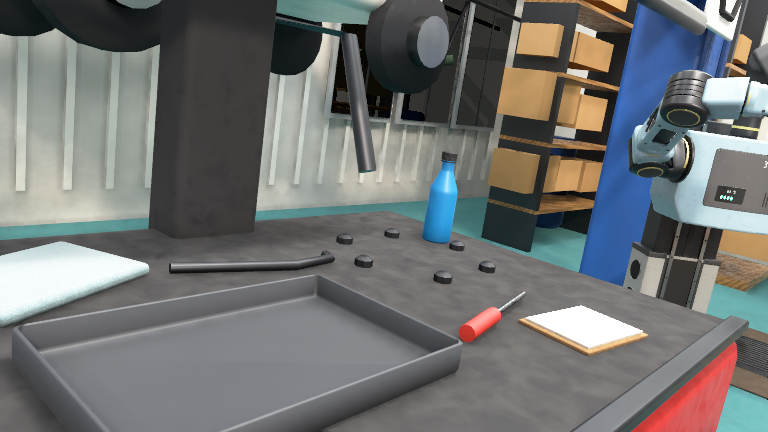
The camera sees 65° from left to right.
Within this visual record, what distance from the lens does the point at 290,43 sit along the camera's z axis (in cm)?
415.2

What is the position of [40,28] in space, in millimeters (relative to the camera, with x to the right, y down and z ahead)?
(-1739, -949, 3039)

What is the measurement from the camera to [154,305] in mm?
620

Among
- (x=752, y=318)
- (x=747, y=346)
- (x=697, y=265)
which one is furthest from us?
(x=752, y=318)

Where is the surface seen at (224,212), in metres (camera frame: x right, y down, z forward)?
(-0.270, -0.006, 1.018)

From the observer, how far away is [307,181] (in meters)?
5.802

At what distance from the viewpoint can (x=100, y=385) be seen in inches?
20.01

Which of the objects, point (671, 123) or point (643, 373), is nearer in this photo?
point (643, 373)

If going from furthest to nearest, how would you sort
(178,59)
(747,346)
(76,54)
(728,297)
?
(728,297), (76,54), (747,346), (178,59)

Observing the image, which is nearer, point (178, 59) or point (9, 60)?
point (178, 59)

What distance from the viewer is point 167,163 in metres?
0.963

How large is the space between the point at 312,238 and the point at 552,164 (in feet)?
15.390

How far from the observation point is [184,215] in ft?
3.163

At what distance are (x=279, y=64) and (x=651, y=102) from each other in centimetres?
242.2

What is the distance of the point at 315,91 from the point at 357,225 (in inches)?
179.29

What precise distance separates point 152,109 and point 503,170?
2934 millimetres

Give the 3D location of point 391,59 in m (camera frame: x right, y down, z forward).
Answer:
(0.041, -0.852, 3.269)

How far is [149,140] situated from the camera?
450.3cm

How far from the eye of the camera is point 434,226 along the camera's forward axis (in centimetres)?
117.9

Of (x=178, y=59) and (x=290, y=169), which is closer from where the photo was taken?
(x=178, y=59)

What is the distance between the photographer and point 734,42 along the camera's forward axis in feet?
17.053

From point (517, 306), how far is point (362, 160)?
0.613 m

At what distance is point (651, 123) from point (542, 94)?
3.761 metres
